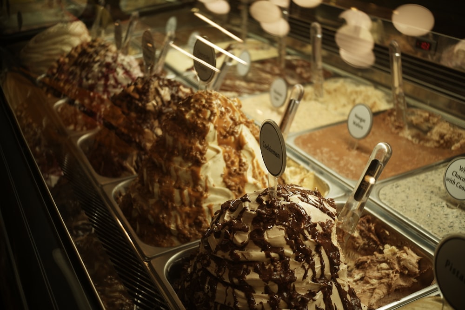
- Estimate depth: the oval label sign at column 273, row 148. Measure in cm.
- 86.2 cm
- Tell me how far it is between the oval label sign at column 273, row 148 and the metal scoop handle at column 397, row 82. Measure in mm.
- 463 mm
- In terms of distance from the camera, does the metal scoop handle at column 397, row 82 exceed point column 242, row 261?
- yes
